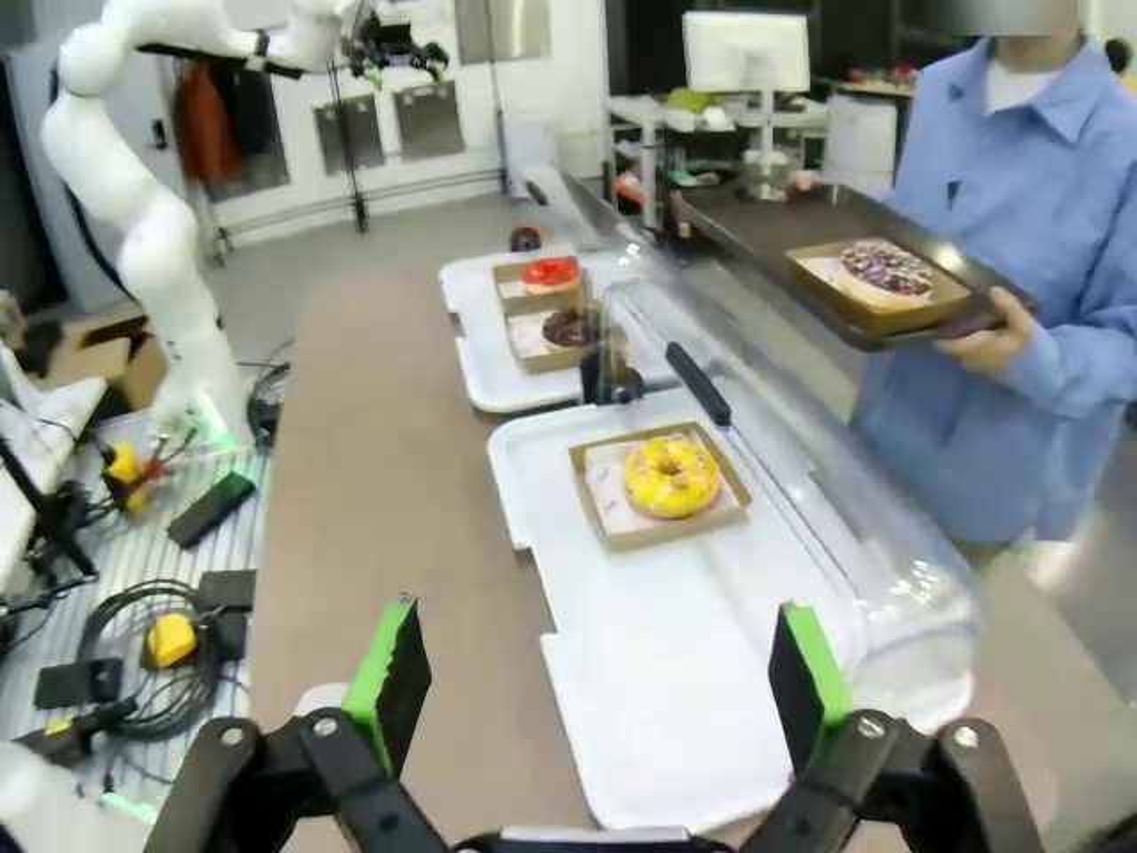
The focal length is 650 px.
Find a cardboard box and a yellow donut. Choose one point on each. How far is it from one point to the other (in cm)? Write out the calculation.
Cardboard box: at (732, 505), depth ≈ 58.9 cm
Yellow donut: at (672, 478), depth ≈ 59.7 cm
Gap in the image plane ≈ 6.2 cm
Depth gap = 59.7 - 58.9 = 0.8 cm
Total distance = √(gap in the image plane² + depth gap²) = √(6.2² + 0.8²) = 6.3 cm
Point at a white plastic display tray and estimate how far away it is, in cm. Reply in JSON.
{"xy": [658, 653], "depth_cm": 48.5}
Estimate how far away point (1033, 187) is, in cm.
53.1
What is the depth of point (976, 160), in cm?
58.5
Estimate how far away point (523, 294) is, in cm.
98.2
